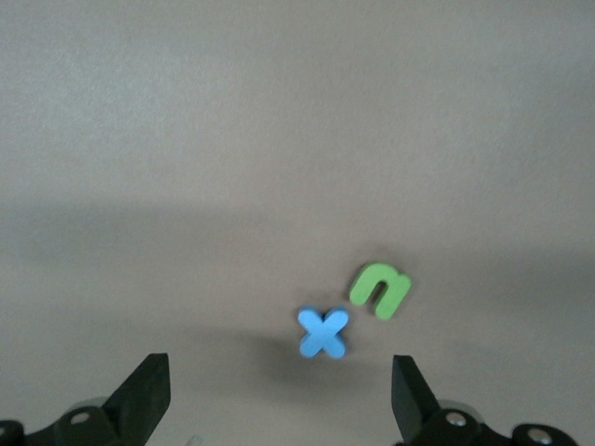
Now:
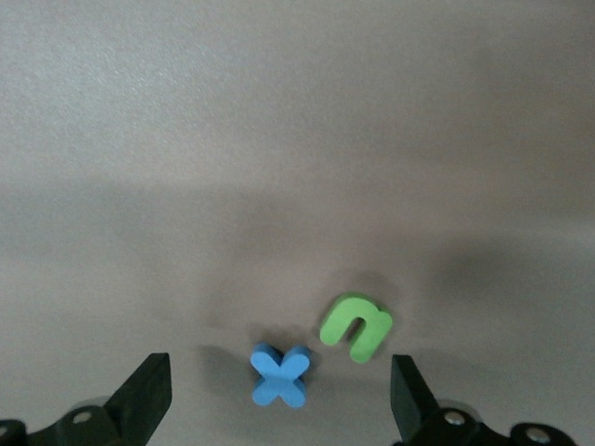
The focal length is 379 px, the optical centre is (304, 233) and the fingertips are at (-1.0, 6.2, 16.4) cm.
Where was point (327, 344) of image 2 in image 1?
[356, 303]
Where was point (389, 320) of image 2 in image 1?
[408, 282]
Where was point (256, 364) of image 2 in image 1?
[303, 321]
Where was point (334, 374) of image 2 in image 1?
[365, 328]
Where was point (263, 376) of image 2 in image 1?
[309, 331]
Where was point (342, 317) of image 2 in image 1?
[368, 281]
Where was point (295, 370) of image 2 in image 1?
[335, 325]
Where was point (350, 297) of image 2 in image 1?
[374, 264]
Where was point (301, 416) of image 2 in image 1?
[341, 367]
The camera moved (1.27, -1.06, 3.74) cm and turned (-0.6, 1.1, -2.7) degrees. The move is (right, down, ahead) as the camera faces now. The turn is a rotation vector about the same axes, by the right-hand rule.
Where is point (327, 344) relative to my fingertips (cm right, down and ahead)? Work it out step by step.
Same point in image 1: (356, 303)
Lens distortion: small
Corrected for the turn = (356, 303) rotated by (0.6, -1.1, 2.7) degrees = (345, 301)
Parallax in y = 301 - 344 = -43 px
Pixels from centre = 301 - 233 = 68 px
Depth = (focal length × move down - pixels from centre × move ahead) / parallax = (379 × (-1.06) - 68 × 3.74) / (-43) = (-401.74 - 254.32) / (-43) = -656.06 / (-43) = 15.3 cm
Right of the camera = (x - centre x) × depth / focal length = (327 - 304) × 15.3 / 379 = 0.9 cm
Down from the camera = (y - centre y) × depth / focal length = (344 - 233) × 15.3 / 379 = 4.5 cm
From the fingertips = (right, down, depth) - fingertips = (0.9, 4.5, 15.3) - (-1.0, 6.2, 16.4) = (1.9, -1.7, -1.1) cm
Between the fingers? no
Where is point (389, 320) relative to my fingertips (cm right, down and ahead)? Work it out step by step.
Same point in image 1: (408, 282)
Lens distortion: small
Corrected for the turn = (408, 282) rotated by (0.6, -1.1, 2.7) degrees = (398, 282)
Parallax in y = 282 - 320 = -38 px
Pixels from centre = 282 - 233 = 49 px
Depth = (focal length × move down - pixels from centre × move ahead) / parallax = (379 × (-1.06) - 49 × 3.74) / (-38) = (-401.74 - 183.26) / (-38) = -585 / (-38) = 15.4 cm
Right of the camera = (x - centre x) × depth / focal length = (389 - 304) × 15.4 / 379 = 3.5 cm
Down from the camera = (y - centre y) × depth / focal length = (320 - 233) × 15.4 / 379 = 3.5 cm
From the fingertips = (right, down, depth) - fingertips = (3.5, 3.5, 15.4) - (-1.0, 6.2, 16.4) = (4.5, -2.7, -1.0) cm
Between the fingers? no
